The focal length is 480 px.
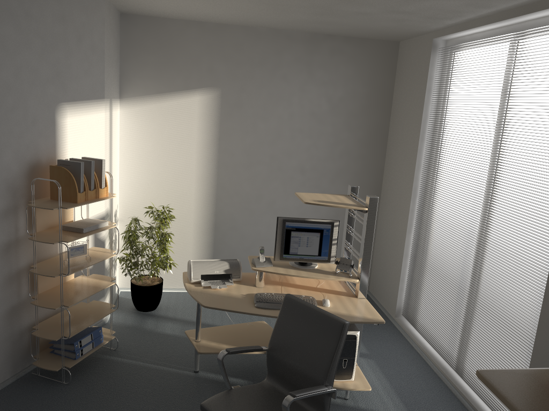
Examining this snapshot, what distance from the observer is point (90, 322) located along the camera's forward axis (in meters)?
3.81

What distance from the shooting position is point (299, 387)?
278 centimetres

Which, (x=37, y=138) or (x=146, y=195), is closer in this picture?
(x=37, y=138)

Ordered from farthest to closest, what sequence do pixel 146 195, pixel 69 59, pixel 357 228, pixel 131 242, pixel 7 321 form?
1. pixel 357 228
2. pixel 146 195
3. pixel 131 242
4. pixel 69 59
5. pixel 7 321

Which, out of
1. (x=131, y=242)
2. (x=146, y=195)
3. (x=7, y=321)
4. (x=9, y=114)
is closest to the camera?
(x=9, y=114)

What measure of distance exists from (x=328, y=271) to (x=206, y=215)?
1.95 meters

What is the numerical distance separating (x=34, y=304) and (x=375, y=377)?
2.78m

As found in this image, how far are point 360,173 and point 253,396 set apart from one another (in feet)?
11.0

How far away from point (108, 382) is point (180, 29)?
11.3 feet

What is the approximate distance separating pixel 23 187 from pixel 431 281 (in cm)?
360

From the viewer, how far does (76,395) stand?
350 cm

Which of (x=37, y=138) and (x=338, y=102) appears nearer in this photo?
(x=37, y=138)

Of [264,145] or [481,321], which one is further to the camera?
[264,145]

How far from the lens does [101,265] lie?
176 inches

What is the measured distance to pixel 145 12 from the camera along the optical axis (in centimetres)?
464

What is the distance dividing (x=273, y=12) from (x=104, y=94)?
1.65 m

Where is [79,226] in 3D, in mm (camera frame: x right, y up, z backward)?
(-1508, -163, -3670)

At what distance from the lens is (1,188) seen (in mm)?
3301

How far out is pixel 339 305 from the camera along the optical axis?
364cm

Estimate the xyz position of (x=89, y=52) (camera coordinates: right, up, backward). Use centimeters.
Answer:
(-154, 127, -395)

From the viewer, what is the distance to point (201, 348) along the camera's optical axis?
3752 millimetres

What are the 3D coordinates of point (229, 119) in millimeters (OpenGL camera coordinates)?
(-489, 941, -5198)

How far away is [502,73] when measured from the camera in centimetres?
357
